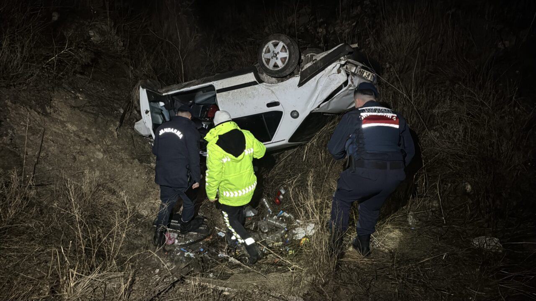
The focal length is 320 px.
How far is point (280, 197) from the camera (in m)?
5.578
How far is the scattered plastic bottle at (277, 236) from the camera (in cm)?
465.2
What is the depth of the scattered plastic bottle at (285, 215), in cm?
512.5
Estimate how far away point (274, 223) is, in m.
4.965
